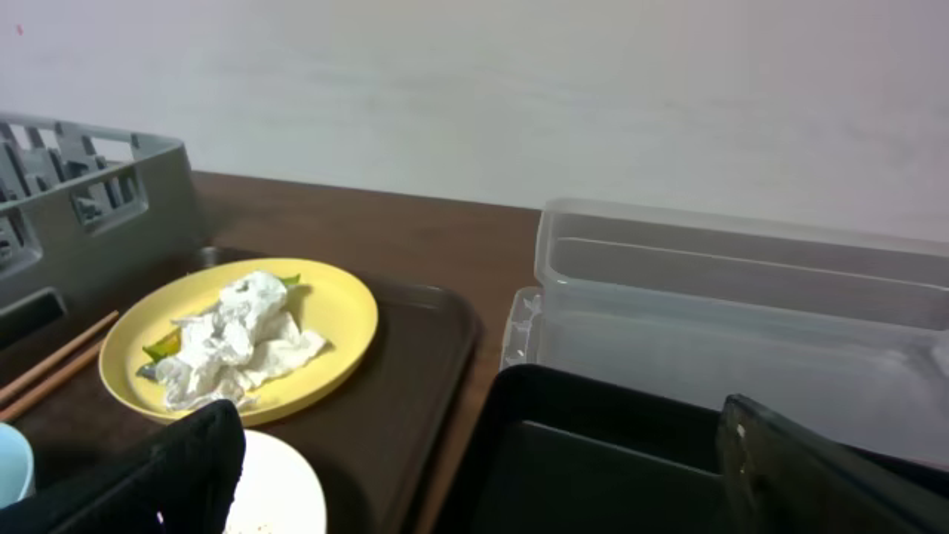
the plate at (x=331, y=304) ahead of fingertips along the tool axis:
27 centimetres.
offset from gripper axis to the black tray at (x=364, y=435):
7 centimetres left / 15 centimetres down.
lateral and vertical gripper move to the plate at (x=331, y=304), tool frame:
12 centimetres left / 12 centimetres down.
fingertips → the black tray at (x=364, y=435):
22 centimetres.
